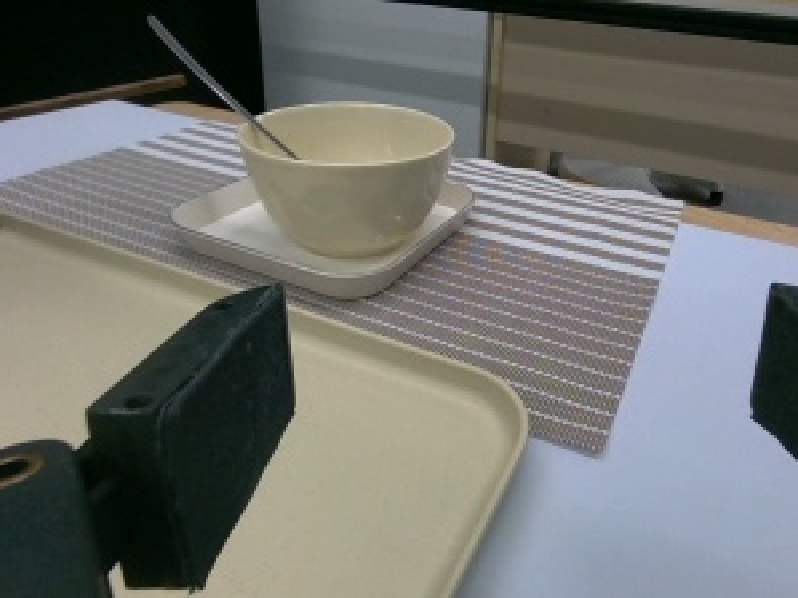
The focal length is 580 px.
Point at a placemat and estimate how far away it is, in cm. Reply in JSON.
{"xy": [524, 300], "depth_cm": 31.2}
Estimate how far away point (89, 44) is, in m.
1.090
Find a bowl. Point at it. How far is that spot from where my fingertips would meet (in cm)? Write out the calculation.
Where the fingertips would meet: pixel (519, 310), depth ≈ 11.2 cm
Bowl: pixel (348, 196), depth ≈ 29.3 cm
Forward = object depth - fingertip depth = 29.3 - 11.2 = 18.1 cm
Right of the fingertips ≈ -7.2 cm
Down from the fingertips ≈ -4.7 cm
Total distance = √(forward² + right² + down²) = √(18.1² + (-7.2)² + (-4.7)²) = 20.0 cm
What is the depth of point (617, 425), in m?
0.233
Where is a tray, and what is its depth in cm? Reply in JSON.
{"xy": [41, 311], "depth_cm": 27.2}
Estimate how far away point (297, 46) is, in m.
1.662
